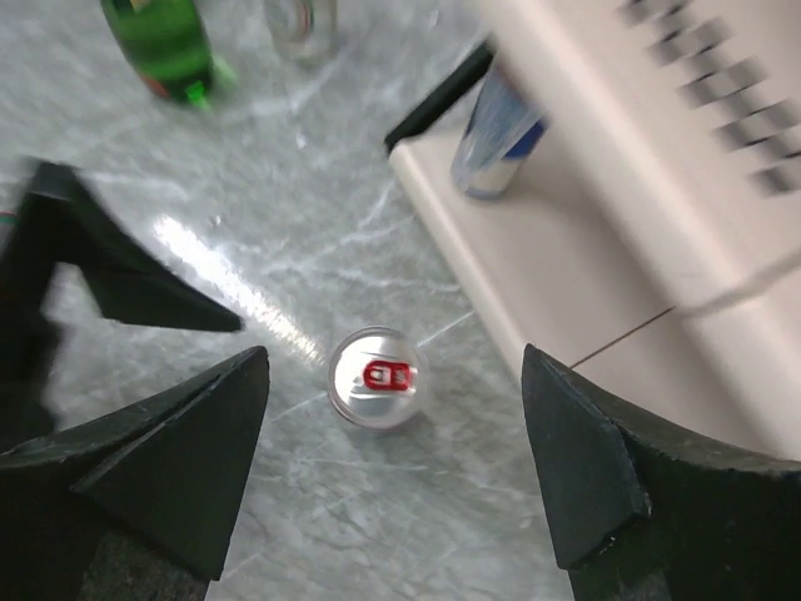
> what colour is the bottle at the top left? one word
Green
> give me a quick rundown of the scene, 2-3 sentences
The camera looks down on a grey marbled surface, with a round metal-topped item in the middle and two dark gripper fingers at the bottom. A pale plastic structure with a checkered pattern of dark squares runs along the right, with a can beside it. A couple of blurry bottles are at the top left.
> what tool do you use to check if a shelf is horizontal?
A spirit level
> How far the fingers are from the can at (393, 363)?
10.4 centimeters.
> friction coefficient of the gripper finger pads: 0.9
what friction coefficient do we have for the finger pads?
The finger pads' friction coefficient is 0.9.
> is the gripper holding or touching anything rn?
No, nothing
